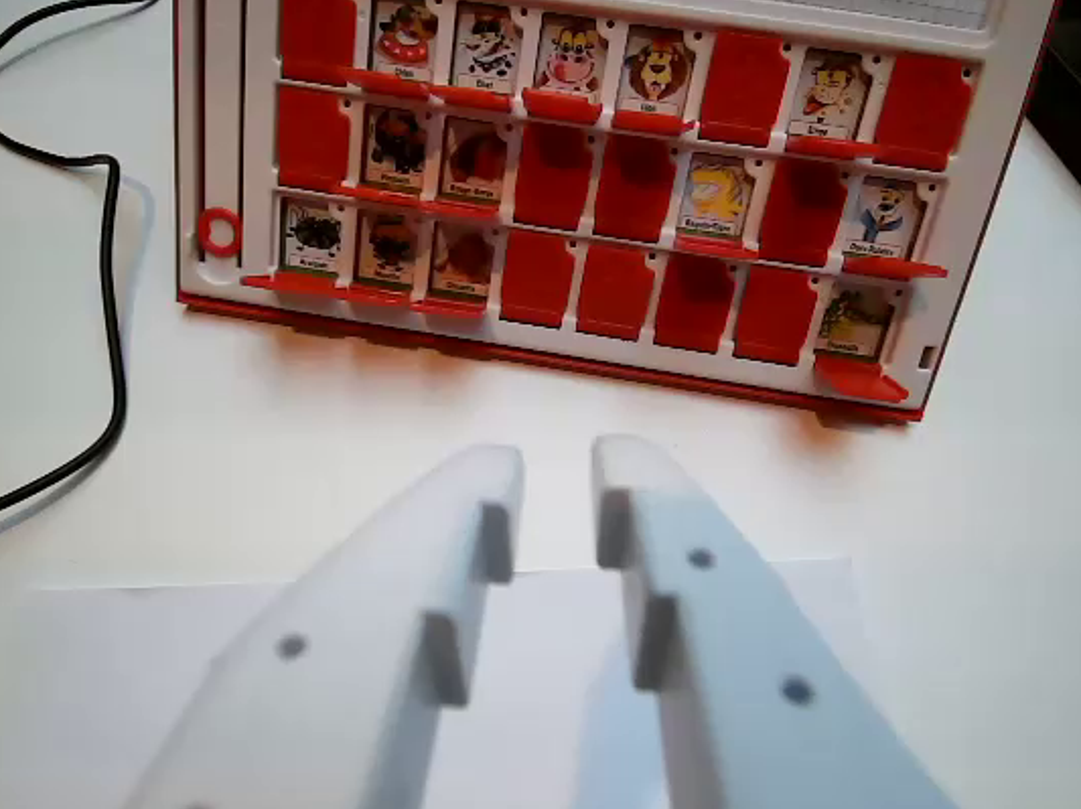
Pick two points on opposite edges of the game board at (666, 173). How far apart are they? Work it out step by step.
True span ≈ 30.5 cm
Edge pixels: (177, 173), (1000, 173)
Span in pixels = 1000 - 177 = 823 px
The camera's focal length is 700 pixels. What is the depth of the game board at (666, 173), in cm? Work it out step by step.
Depth = focal length × true span / span in pixels = 700 × 30.5 / 823 = 25.9 cm
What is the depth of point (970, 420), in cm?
28.8
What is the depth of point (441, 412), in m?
0.282
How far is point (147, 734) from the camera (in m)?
0.220
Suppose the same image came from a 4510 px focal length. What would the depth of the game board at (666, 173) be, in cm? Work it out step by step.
Depth = focal length × true span / span in pixels = 4510 × 30.5 / 823 = 167.1 cm
